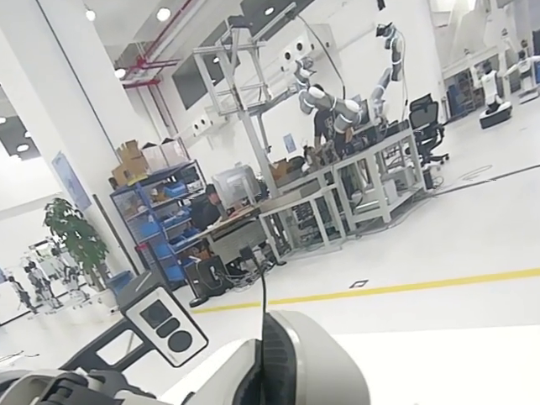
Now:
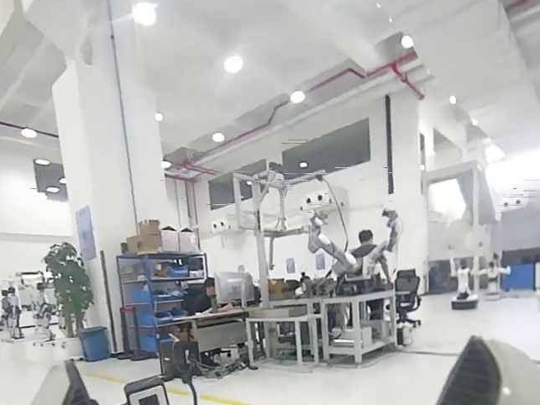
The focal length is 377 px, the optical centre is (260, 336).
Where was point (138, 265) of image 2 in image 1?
[134, 197]
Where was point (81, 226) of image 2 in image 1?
[63, 175]
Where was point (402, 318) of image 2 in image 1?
[426, 157]
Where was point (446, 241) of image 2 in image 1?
[461, 45]
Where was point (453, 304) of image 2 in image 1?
[482, 122]
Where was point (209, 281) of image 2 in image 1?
[209, 188]
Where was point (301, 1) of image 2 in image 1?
out of view
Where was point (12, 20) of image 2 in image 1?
out of view
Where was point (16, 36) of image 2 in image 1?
out of view
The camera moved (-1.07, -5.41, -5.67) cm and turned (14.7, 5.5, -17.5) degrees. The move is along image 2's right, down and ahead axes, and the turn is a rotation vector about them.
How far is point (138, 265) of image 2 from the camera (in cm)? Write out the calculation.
In image 1: (134, 197)
Lens distortion: small
Corrected for the turn = (134, 197) rotated by (-14.7, -5.5, 17.5) degrees = (135, 261)
Parallax in y = 261 - 265 = -4 px, too small to triangulate
Estimated depth ≈ 554.6 cm
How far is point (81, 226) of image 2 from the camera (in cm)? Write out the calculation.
In image 1: (63, 175)
Lens distortion: small
Corrected for the turn = (63, 175) rotated by (-14.7, -5.5, 17.5) degrees = (78, 221)
Parallax in y = 221 - 226 = -5 px, too small to triangulate
Estimated depth ≈ 575.8 cm
